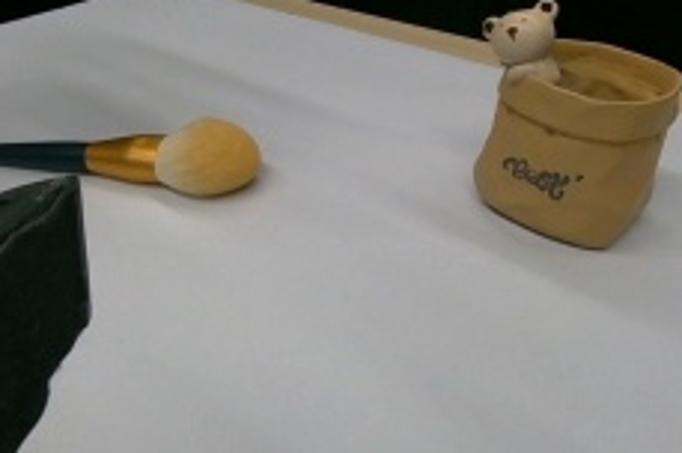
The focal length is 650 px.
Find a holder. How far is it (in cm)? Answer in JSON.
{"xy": [576, 144], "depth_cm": 27.9}
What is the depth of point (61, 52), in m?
0.541
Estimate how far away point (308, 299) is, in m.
0.276
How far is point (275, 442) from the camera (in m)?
0.215
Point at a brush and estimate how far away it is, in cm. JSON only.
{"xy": [126, 156], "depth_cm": 35.1}
